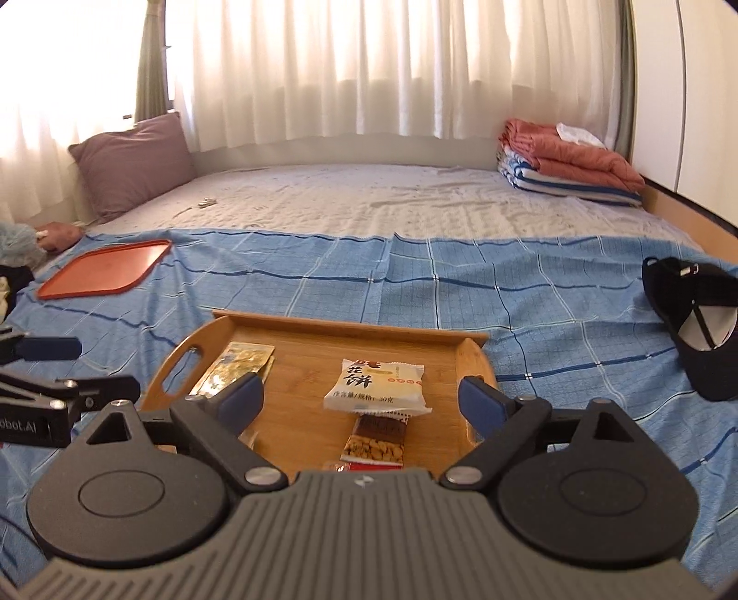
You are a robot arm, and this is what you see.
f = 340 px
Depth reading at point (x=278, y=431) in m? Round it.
Depth: 0.31 m.

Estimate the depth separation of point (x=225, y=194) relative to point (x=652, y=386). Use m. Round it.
About 0.87 m.

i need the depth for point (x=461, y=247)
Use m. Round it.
Maybe 0.69 m.

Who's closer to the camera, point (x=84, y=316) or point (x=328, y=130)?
Going with point (x=84, y=316).

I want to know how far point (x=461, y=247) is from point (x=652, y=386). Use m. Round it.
Estimated: 0.47 m.

